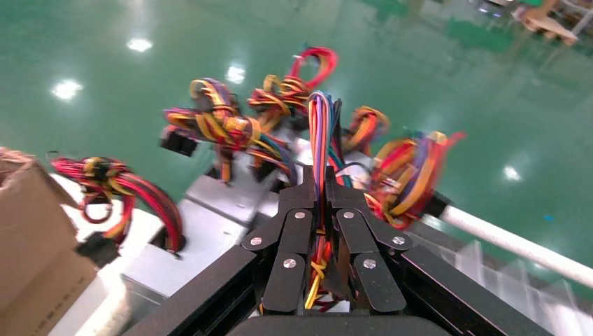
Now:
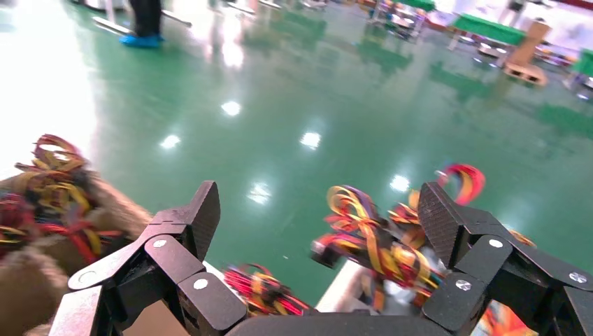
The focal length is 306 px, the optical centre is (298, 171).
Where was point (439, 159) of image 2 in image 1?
[360, 80]
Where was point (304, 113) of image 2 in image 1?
[221, 41]
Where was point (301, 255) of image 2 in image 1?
hidden
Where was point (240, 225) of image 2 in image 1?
[163, 164]
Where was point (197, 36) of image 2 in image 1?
out of view
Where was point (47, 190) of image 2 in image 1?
out of view
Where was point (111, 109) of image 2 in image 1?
out of view
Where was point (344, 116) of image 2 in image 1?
[264, 43]
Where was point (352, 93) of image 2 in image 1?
[272, 17]
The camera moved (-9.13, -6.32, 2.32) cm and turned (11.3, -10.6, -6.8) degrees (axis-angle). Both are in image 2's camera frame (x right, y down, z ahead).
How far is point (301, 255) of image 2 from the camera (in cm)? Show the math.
In image 1: hidden, so can't triangulate
Depth by eye ≈ 141.0 cm
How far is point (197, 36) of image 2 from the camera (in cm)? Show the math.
In image 1: out of view, so can't triangulate
Depth by eye ≈ 326.6 cm
